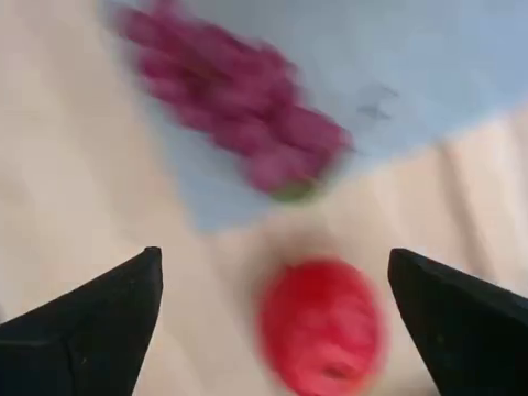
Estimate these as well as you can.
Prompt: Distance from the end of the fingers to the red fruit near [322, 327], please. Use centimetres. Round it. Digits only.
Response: 12

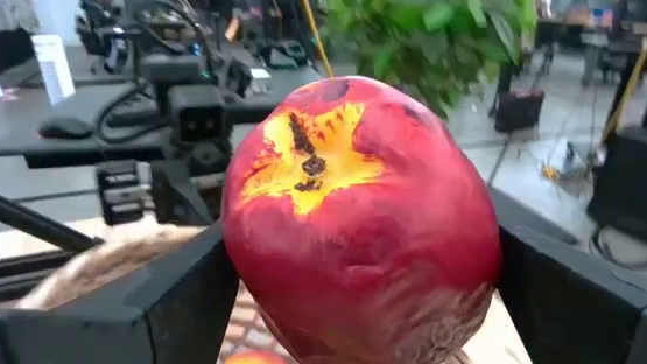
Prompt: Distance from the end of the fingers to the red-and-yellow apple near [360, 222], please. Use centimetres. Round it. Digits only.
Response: 4

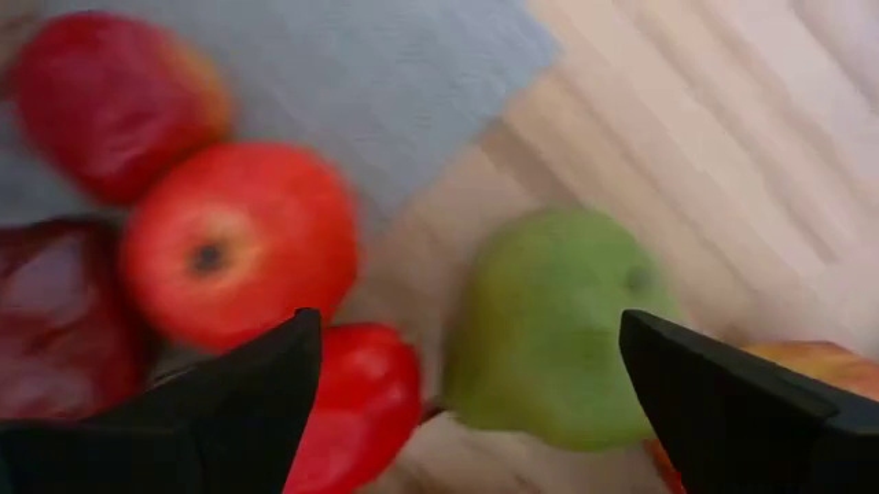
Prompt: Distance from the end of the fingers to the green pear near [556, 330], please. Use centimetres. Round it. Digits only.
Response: 3

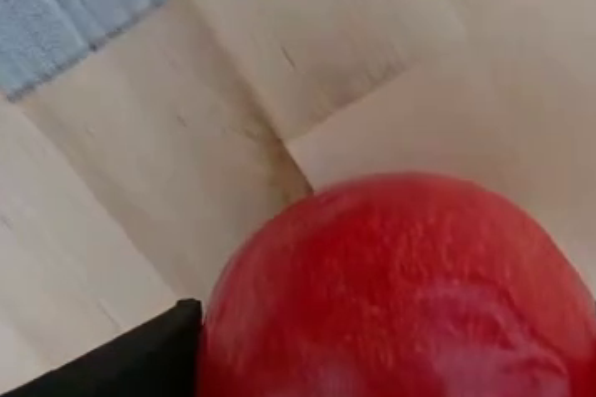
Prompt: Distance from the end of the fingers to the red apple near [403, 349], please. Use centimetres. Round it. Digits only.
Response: 4

